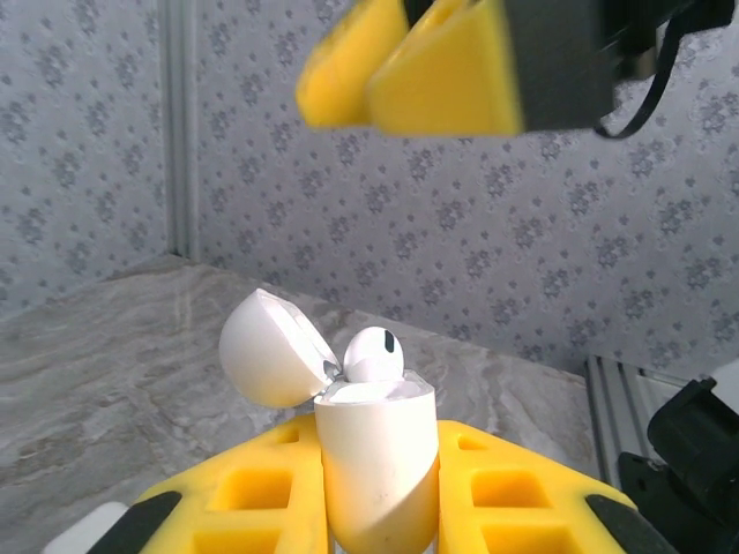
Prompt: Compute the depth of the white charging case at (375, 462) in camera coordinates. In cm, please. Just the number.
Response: 6.9

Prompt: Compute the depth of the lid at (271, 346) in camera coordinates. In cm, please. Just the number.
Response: 7.7

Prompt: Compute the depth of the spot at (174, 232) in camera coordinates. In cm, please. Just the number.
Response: 83.3

